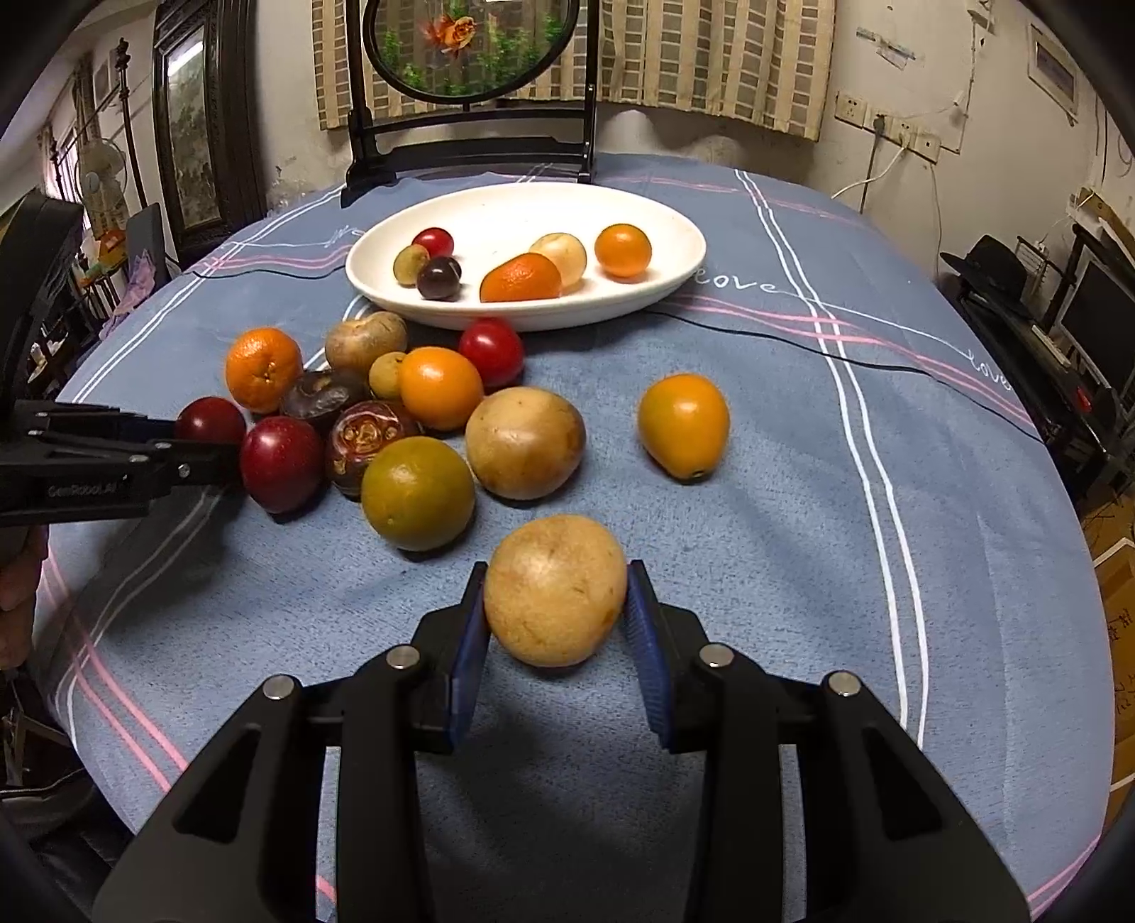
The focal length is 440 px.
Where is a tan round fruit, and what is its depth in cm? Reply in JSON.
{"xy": [557, 575], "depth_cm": 9.8}
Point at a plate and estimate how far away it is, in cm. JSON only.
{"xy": [494, 222], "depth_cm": 34.8}
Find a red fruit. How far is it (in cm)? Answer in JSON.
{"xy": [281, 450], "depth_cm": 14.1}
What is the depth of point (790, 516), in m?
0.157
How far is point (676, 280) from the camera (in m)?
0.221
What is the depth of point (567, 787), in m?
0.097
